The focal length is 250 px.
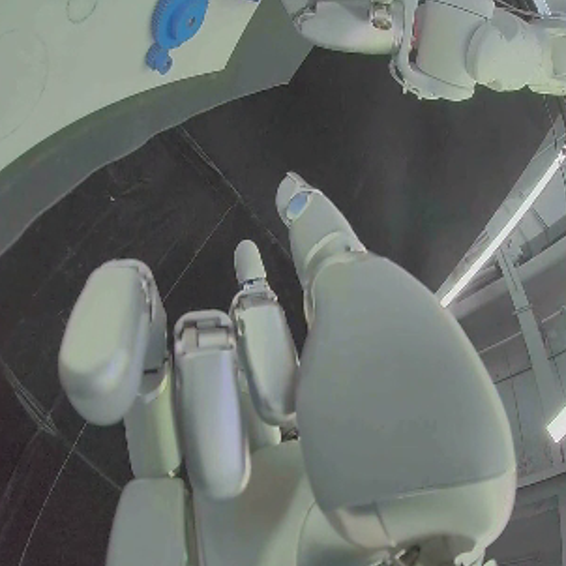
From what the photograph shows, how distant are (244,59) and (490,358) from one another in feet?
10.020

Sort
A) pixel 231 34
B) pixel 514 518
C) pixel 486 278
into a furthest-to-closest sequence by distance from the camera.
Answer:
1. pixel 486 278
2. pixel 514 518
3. pixel 231 34

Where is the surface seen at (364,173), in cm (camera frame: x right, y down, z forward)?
(34.3, -38.2, 101.3)

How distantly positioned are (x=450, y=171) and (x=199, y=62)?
1.174 metres

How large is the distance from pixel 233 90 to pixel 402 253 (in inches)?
41.30

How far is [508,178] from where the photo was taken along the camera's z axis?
0.974m

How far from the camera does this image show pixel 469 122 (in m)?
0.882

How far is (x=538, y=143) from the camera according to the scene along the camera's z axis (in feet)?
2.837

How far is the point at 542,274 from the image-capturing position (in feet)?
5.965

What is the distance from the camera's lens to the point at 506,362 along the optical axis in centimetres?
192.9

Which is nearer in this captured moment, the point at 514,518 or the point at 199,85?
the point at 199,85

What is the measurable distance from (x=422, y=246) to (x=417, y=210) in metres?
0.172

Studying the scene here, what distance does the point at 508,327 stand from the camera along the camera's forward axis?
1.968m

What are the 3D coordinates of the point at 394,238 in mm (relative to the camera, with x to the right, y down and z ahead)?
(545, -177, 1158)

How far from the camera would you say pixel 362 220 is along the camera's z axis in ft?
3.628

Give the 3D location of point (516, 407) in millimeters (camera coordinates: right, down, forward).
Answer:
(2300, 1024, 1707)

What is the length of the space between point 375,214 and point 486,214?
666 mm

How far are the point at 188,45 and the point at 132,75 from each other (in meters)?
0.077

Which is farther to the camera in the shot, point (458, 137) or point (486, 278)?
point (486, 278)

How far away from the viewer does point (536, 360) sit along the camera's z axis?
4.644 feet

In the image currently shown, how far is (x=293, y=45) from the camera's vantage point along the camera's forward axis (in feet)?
1.635

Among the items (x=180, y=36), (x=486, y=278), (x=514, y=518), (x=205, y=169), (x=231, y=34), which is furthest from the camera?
(x=486, y=278)

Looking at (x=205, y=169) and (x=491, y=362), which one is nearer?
(x=205, y=169)
